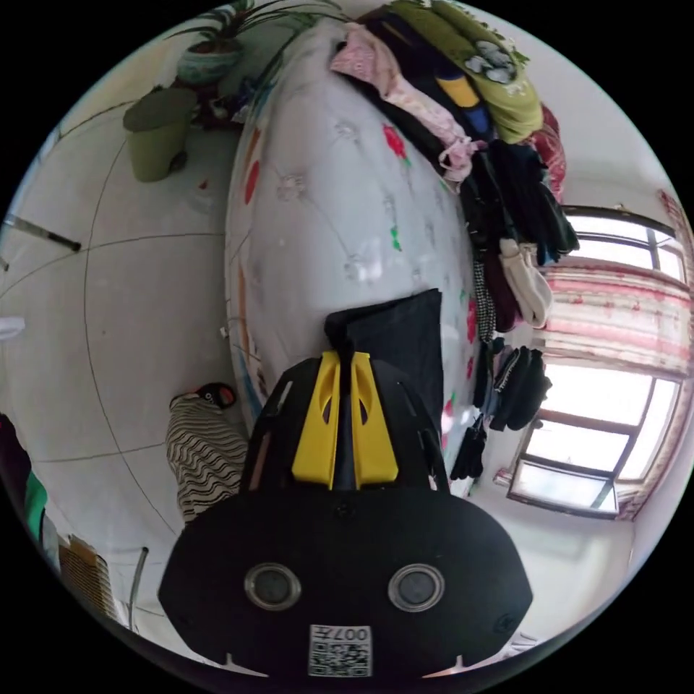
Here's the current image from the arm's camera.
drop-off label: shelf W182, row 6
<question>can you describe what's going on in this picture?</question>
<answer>a gripper with yellow fingers is holding a piece of dark cloth over a bed with a shiny, pale cover. lots of clothes are laid out along the far side of the bed, and there's a window with patterned curtains on the right. on the left is a tiled floor, where someone's leg in wavy striped fabric can be seen.</answer>
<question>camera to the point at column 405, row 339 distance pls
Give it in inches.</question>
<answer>Its depth is about 11.1 inches.</answer>
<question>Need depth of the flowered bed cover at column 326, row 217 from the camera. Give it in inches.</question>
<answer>I'd say 6.8 inches.</answer>
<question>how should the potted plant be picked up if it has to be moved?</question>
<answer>by the pot, not the leaves</answer>
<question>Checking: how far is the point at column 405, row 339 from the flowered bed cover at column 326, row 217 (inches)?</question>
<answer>It comes to 7.4 inches.</answer>
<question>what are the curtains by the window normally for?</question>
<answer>blocking light and giving privacy</answer>
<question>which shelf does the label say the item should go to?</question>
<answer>shelf W182</answer>
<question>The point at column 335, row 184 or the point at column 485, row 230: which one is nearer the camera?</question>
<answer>The point at column 335, row 184 sits closer.</answer>
